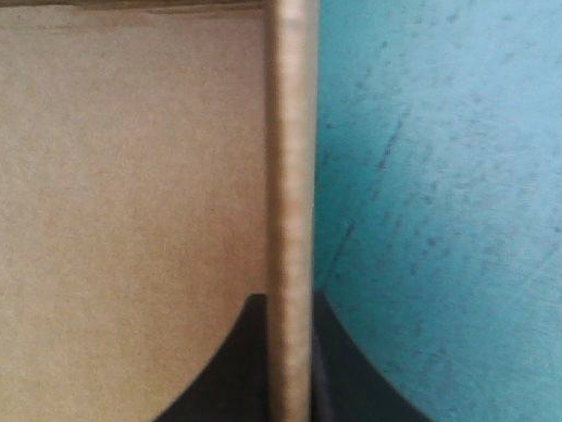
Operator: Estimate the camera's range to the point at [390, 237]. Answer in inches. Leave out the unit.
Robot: 10
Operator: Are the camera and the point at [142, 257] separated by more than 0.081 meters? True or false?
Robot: true
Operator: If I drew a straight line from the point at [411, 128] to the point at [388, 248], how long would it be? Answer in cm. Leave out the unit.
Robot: 6
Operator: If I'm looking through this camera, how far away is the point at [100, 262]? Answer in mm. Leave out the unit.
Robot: 190
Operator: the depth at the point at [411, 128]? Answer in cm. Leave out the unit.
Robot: 25
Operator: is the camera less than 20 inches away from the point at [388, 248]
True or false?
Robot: true
